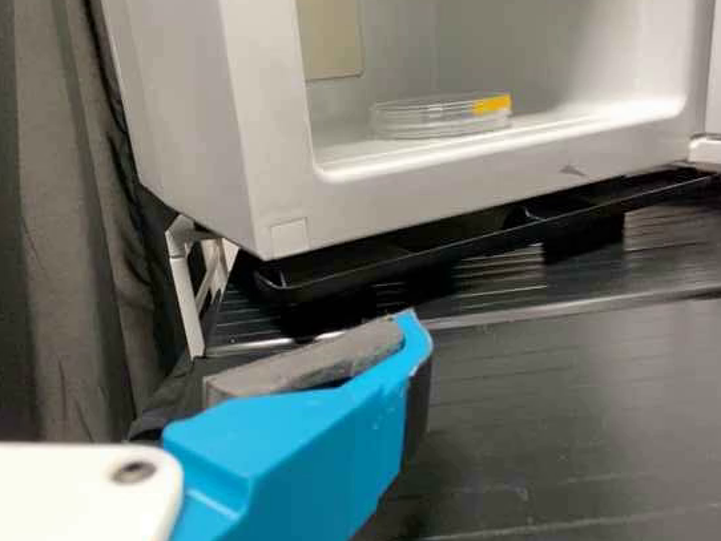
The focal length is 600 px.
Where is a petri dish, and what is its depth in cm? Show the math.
Position in the image: (442, 114)
Edges: (371, 121), (510, 112)
Size in the image = √((510 − 371)² + (121 − 112)²) = 139 px
Physical size ≈ 9.7 cm
Distance = focal length × physical size ÷ size in the image = 600 × 9.7 ÷ 139 = 41.9 cm
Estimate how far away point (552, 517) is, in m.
0.174
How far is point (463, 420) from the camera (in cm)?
22.2
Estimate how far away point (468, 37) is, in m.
0.594
